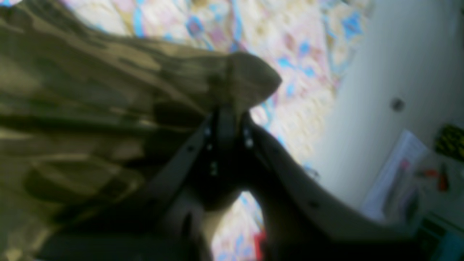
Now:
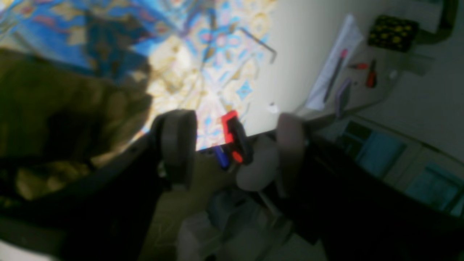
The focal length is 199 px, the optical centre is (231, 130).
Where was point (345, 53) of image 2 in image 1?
[405, 164]
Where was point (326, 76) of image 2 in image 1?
[382, 187]
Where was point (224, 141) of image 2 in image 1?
[255, 259]
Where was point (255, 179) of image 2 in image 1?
out of view
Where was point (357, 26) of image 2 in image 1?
[418, 139]
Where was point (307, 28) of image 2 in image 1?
[353, 146]
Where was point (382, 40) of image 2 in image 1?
[453, 149]
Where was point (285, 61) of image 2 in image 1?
[329, 177]
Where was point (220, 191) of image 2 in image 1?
out of view
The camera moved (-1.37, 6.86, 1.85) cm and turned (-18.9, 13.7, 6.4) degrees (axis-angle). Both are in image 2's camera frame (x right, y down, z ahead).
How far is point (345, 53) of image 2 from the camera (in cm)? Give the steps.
In image 1: (405, 164)
Lens distortion: small
Corrected for the turn = (405, 164) rotated by (18.9, -13.7, -6.4) degrees = (335, 83)
Shift in y = 83 - 53 = 30 px
Pixels from centre = 83 - 130 = -47 px
Depth = (focal length * move down - pixels from centre * move ahead) / shift = (199 * 6.86 - (-47) * 1.85) / 30 = (1365.14 - (-86.95)) / 30 = 1452.09 / 30 = 48.4 cm
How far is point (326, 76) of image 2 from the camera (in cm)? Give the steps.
In image 1: (382, 187)
Lens distortion: small
Corrected for the turn = (382, 187) rotated by (18.9, -13.7, -6.4) degrees = (316, 105)
Shift in y = 105 - 76 = 29 px
Pixels from centre = 105 - 130 = -25 px
Depth = (focal length * move down - pixels from centre * move ahead) / shift = (199 * 6.86 - (-25) * 1.85) / 29 = (1365.14 - (-46.25)) / 29 = 1411.39 / 29 = 48.7 cm
